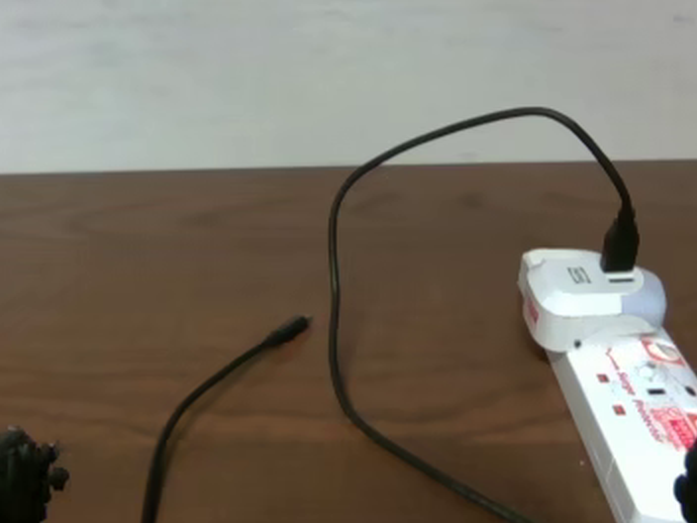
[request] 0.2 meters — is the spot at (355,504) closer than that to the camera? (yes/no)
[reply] No.
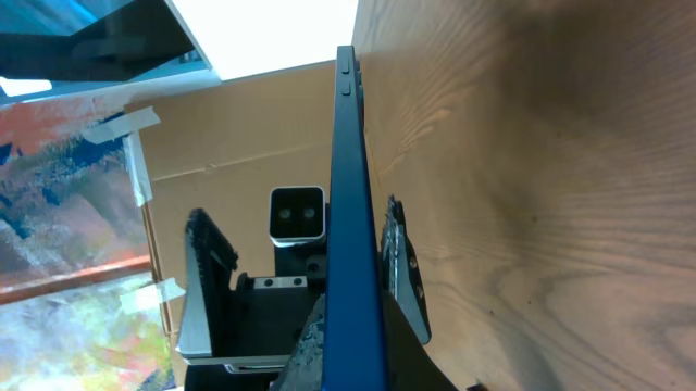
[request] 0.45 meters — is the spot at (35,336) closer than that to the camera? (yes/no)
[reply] No.
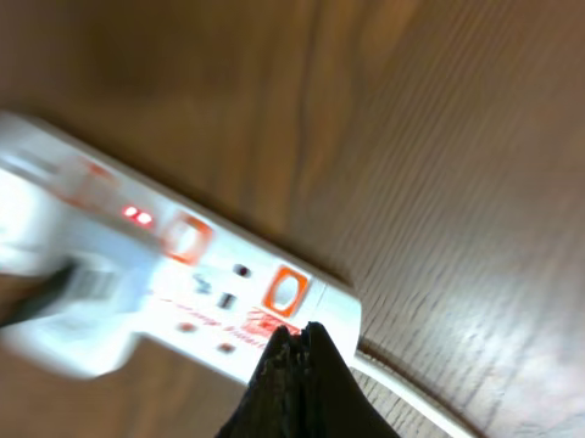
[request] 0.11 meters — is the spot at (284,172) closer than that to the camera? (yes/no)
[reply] No.
